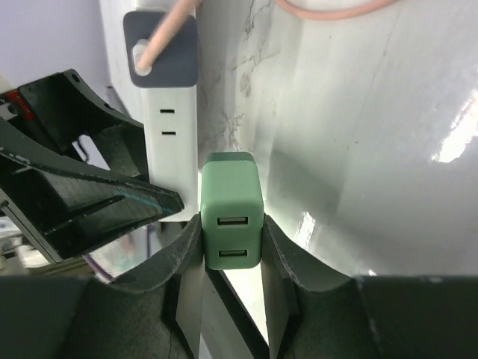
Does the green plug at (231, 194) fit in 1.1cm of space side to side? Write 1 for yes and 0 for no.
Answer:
0
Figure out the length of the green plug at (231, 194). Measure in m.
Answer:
0.055m
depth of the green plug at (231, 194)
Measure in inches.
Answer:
4.7in
